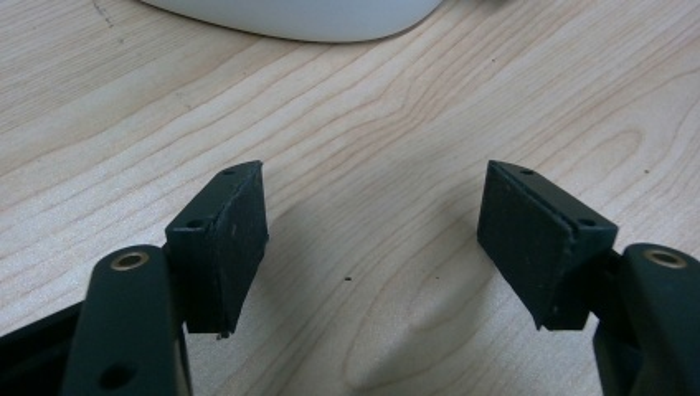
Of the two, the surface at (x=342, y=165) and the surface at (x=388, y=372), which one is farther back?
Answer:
the surface at (x=342, y=165)
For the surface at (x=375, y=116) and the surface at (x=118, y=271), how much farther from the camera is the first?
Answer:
6.3 cm
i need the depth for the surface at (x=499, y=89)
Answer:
13.1 cm
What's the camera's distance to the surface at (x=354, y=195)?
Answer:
11.2 cm
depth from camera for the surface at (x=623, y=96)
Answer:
13.1 cm
